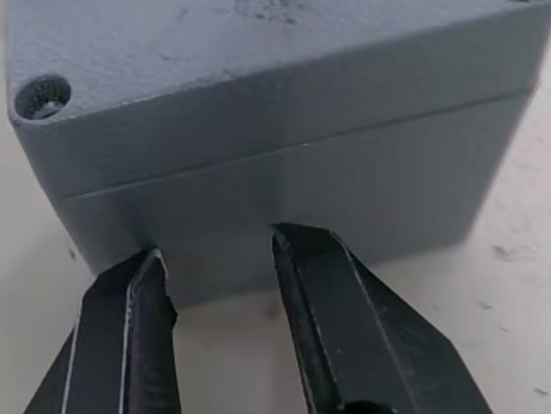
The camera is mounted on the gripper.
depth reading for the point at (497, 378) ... 4.5 inches.
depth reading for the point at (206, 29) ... 3.2 inches.
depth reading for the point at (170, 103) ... 3.0 inches.
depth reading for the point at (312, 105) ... 3.3 inches.
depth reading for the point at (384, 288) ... 3.4 inches.
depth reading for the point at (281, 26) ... 3.1 inches.
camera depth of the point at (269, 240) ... 4.1 inches.
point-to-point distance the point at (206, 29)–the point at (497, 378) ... 2.9 inches.
